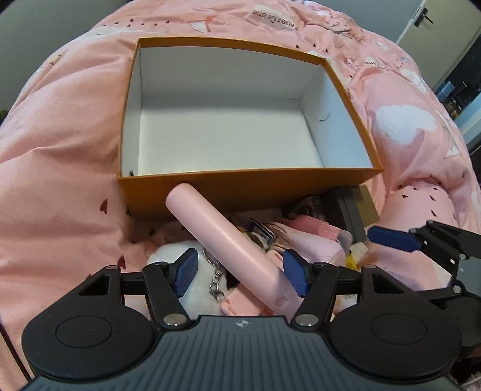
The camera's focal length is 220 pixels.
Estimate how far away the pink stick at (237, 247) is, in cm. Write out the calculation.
Actual size ≈ 2.6 cm
Opposite edges: (221, 264), (247, 238)
Size in pixels = √((247 - 221)² + (264 - 238)²) = 37 px
Distance from the camera = focal length × actual size / size in pixels = 220 × 2.6 / 37 = 15.5 cm
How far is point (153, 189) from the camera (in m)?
0.176
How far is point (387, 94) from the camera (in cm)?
40.1
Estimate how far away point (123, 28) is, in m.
0.384
